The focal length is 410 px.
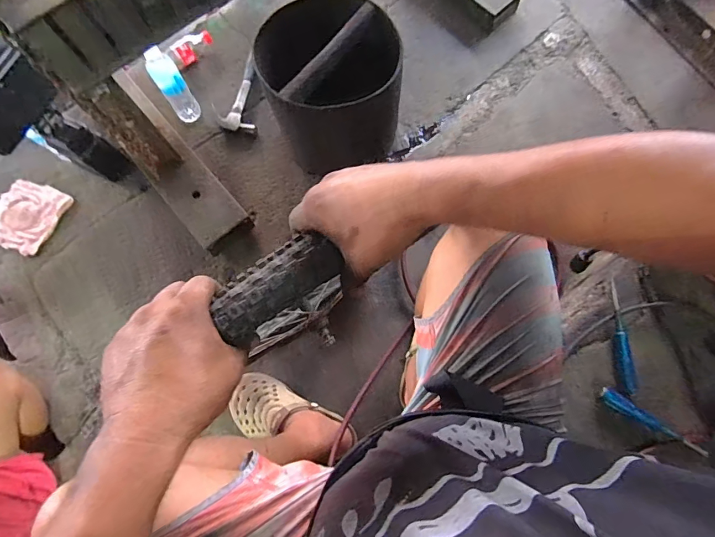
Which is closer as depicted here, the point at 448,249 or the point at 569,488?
the point at 569,488

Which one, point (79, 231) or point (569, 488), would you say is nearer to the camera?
point (569, 488)

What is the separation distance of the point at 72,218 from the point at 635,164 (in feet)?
4.017

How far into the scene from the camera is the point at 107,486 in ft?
0.868

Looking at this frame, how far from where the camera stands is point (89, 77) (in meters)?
0.670

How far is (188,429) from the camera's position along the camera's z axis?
29.4cm

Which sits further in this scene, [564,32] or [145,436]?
[564,32]

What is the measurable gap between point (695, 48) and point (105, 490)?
1.617 metres

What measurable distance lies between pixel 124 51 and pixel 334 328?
0.653m

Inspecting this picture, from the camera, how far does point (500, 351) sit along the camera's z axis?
502 millimetres

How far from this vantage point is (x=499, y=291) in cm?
49.8

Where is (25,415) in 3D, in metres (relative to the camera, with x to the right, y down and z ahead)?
(-0.662, 0.295, 0.865)

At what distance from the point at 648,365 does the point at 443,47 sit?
957mm

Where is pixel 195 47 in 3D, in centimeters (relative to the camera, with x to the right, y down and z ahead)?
(-44.3, -61.1, 116.3)

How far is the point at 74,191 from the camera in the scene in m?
1.103

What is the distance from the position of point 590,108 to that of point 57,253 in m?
1.424

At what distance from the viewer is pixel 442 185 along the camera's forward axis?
29.3cm

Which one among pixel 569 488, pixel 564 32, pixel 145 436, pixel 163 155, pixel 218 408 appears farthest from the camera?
pixel 564 32

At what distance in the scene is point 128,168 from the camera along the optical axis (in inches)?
42.64

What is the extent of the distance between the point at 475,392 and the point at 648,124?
1006 mm

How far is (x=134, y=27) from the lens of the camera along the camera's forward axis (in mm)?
666

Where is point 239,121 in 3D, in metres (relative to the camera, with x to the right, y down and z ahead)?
(-0.307, -0.385, 1.097)

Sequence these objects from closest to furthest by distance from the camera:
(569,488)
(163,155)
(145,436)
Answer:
1. (569,488)
2. (145,436)
3. (163,155)
